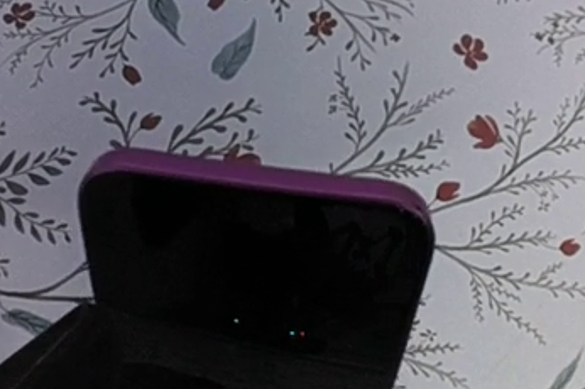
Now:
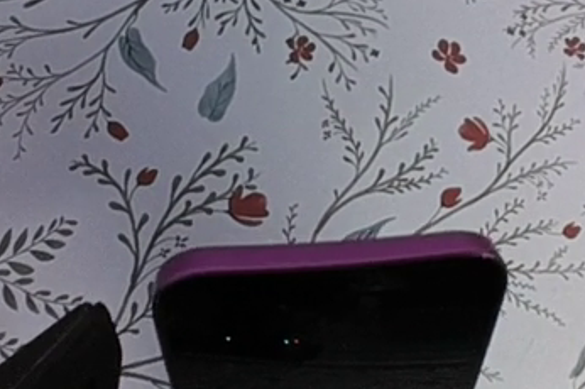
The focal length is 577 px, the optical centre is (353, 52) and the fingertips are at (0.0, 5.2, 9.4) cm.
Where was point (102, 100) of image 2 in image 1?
[122, 45]
